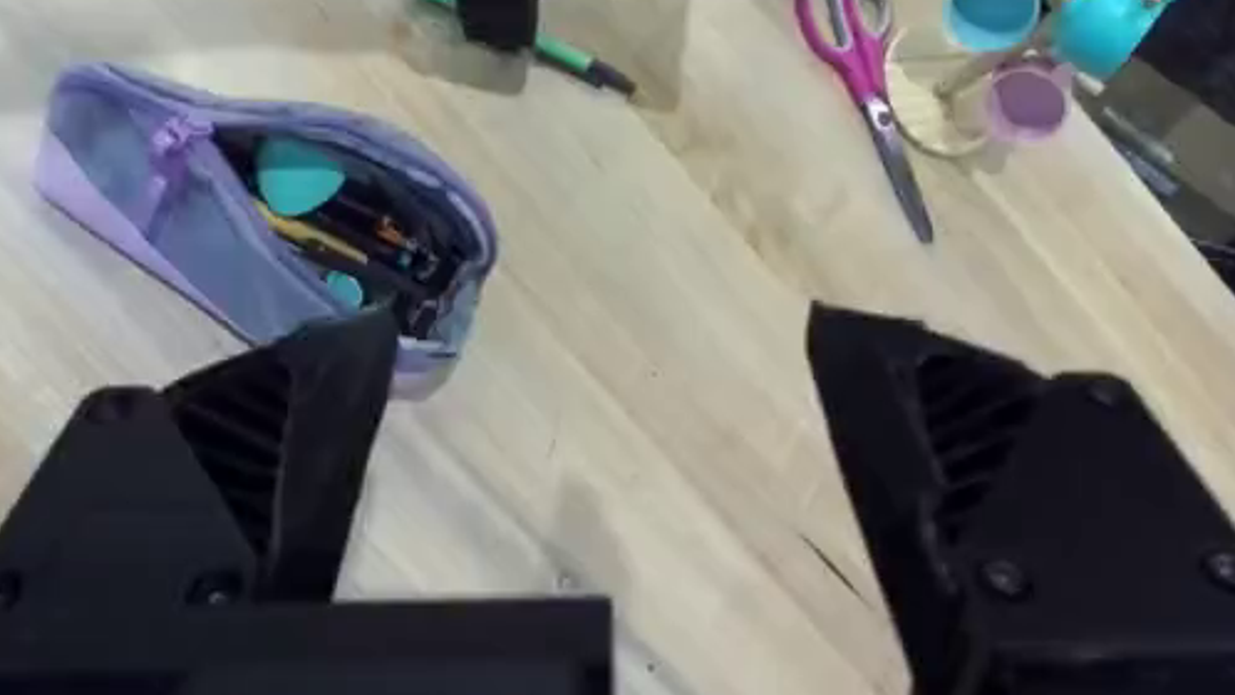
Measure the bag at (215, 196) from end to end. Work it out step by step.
Real span ≈ 21.0 cm
Opposite edges: (45, 136), (477, 290)
Span in the image = √((477 − 45)² + (290 − 136)²) = 459 px
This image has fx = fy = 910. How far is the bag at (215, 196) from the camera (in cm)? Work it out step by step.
Distance = focal length × real span / span in the image = 910 × 21.0 / 459 = 41.6 cm
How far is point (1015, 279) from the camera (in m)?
0.649
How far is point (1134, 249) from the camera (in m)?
0.696
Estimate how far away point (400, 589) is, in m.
0.461
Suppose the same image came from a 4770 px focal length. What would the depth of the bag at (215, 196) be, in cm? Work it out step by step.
Distance = focal length × real span / span in the image = 4770 × 21.0 / 459 = 218.2 cm
